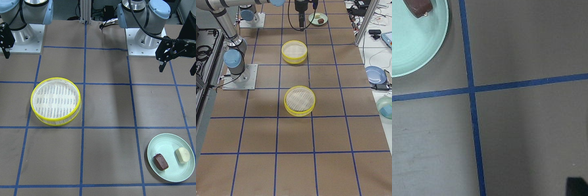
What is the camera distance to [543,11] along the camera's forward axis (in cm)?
52.5

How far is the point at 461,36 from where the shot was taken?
509mm

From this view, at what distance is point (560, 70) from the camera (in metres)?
0.539

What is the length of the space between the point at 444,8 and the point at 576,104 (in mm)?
276

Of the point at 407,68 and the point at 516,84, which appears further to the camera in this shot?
the point at 516,84

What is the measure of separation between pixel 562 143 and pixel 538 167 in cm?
6.0

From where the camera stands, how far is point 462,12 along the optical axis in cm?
50.6

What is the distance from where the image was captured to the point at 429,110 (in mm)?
513

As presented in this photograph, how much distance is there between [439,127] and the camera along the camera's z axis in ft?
1.699

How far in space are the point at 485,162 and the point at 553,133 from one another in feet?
0.415

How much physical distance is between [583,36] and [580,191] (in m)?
0.440

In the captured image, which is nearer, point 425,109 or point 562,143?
point 425,109

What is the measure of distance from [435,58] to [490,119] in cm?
14.2

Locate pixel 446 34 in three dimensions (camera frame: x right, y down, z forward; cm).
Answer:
(-7.3, -10.7, 50.5)

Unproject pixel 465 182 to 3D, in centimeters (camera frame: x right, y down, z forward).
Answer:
(-4.2, 14.4, 53.3)

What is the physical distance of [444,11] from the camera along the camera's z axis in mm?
481

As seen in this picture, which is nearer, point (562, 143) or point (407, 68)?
point (407, 68)

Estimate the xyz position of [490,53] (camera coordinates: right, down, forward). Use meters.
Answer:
(0.001, -0.076, 0.519)

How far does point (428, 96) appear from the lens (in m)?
0.510

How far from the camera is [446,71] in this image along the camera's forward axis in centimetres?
51.1

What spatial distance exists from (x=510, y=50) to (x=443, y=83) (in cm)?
12.6
